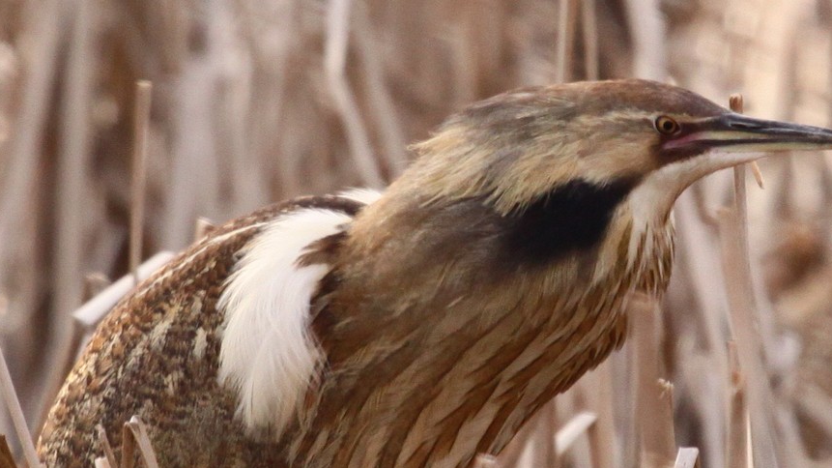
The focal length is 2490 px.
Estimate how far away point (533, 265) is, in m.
1.17
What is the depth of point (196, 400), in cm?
122.4
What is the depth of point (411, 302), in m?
1.18
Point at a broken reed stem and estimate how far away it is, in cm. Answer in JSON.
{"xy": [139, 175], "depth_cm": 129.7}
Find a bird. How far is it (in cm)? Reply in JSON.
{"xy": [391, 335], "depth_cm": 119.0}
